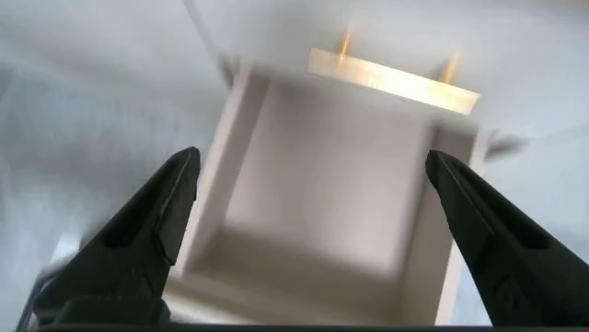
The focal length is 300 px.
Query: is pixel x=349, y=120 further away than 40 in from cam
Return a boolean.
Result: False
Query: So how far away from us is pixel x=21, y=228 in this picture?
Result: 36.1 in.
Query: what depth is pixel x=564, y=152 at
Result: 13.3 in.
Query: what is distance of pixel x=363, y=136 to the camera
Result: 21.1 in.
Query: distance from pixel x=564, y=152 to pixel x=363, y=136?
Result: 10.7 in.
Query: From where the camera stands, is pixel x=496, y=91 or pixel x=351, y=116 closer?
Result: Pixel x=496, y=91.
Query: What's the camera depth reading for pixel x=386, y=160?
Result: 20.9 in.
Query: Pixel x=496, y=91 to pixel x=21, y=228, how far?
Result: 48.5 in.
